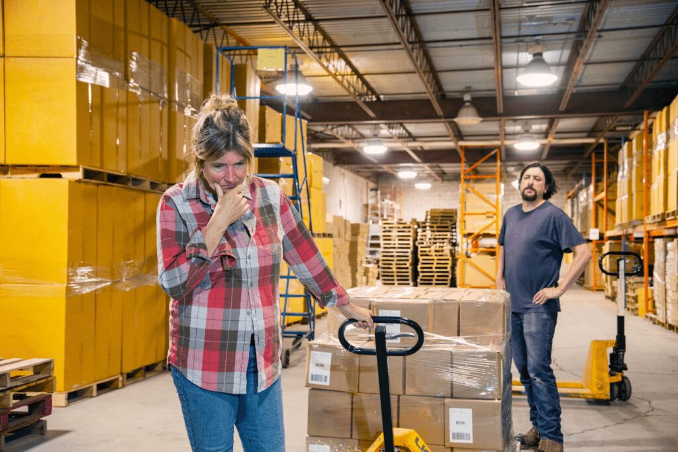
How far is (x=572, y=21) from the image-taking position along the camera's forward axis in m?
10.6

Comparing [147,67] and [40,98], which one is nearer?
[40,98]

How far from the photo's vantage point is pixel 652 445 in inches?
180

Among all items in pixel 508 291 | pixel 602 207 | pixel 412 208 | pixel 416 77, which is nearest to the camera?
pixel 508 291

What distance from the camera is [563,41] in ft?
38.0

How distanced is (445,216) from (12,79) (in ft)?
50.3

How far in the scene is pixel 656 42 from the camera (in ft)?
38.5

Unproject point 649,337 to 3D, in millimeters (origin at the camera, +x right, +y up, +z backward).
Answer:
(5053, -1812, -10094)

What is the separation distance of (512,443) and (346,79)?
34.5 feet

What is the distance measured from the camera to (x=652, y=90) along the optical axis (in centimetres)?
1385

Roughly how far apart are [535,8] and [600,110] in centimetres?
526

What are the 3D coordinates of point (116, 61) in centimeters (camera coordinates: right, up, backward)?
(-217, 161, -605)

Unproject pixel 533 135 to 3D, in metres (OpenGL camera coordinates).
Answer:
(6.60, 3.08, -21.03)

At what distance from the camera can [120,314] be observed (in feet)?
20.1

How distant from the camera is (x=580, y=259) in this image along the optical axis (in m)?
4.12

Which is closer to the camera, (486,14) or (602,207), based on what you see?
(486,14)

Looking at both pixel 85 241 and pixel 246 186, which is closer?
pixel 246 186

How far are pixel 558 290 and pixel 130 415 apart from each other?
144 inches

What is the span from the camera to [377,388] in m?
3.23

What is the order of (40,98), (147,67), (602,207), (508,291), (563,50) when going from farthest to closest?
1. (602,207)
2. (563,50)
3. (147,67)
4. (40,98)
5. (508,291)

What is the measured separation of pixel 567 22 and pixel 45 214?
903 centimetres

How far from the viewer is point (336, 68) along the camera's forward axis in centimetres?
1295

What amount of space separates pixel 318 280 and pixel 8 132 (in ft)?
14.6
